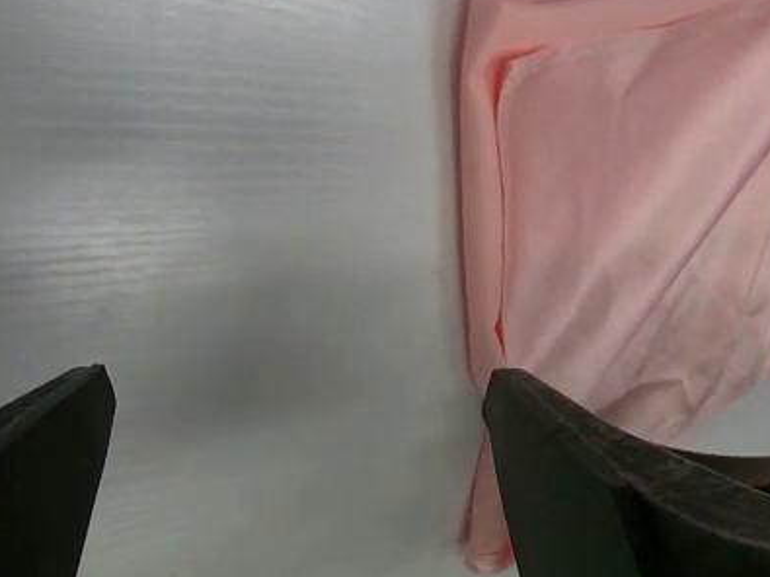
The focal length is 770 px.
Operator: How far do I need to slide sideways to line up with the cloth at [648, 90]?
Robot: The side-to-side move that centers the gripper on the cloth is 5.2 inches right.
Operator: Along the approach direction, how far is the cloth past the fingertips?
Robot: The fingertips would draw level with the cloth after a forward move of 6.7 inches.
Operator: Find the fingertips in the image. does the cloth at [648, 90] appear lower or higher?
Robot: In the image, the cloth at [648, 90] appears higher than the fingertips.
